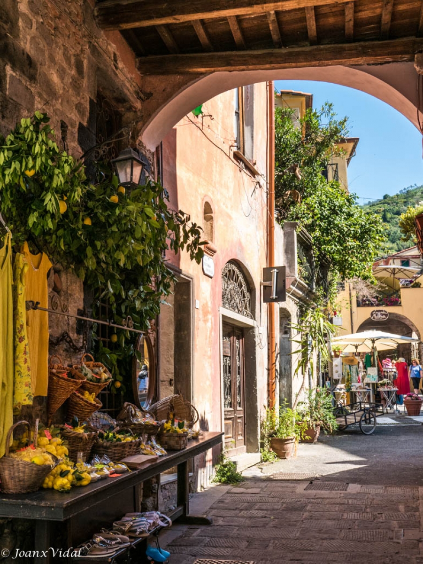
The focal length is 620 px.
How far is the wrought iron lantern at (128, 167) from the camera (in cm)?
516.0
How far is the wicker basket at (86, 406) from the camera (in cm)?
435.9
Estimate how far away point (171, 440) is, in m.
5.215
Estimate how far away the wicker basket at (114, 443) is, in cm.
419.5
